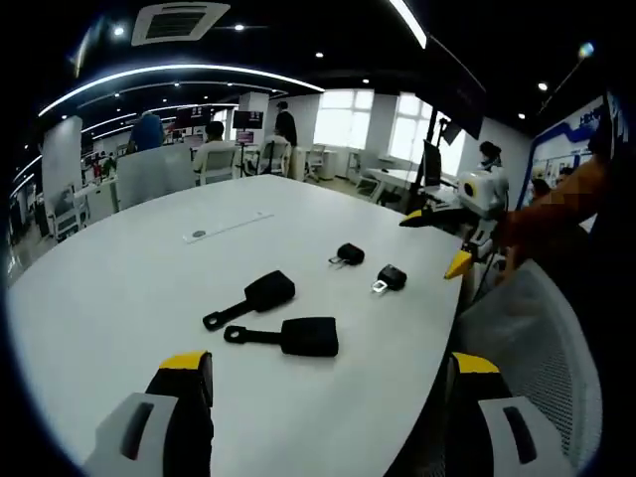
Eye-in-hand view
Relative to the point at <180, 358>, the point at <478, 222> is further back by 190mm.
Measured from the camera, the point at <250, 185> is 1129mm away.
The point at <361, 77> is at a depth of 3392mm.
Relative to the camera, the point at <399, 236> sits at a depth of 707mm.
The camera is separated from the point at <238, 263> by 430mm.
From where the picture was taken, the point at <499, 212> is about 236mm away.
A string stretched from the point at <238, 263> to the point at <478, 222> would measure 468mm.
